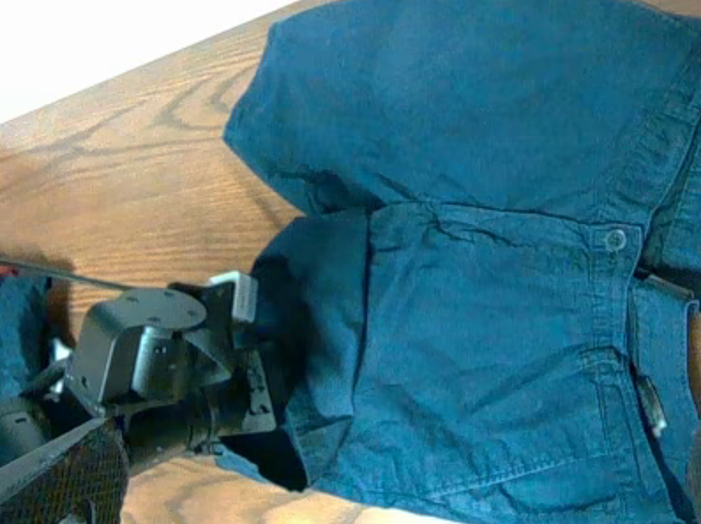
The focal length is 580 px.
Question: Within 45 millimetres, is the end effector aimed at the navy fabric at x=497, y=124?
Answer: No

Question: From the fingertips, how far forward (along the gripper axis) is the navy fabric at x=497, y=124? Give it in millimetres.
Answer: 425 millimetres

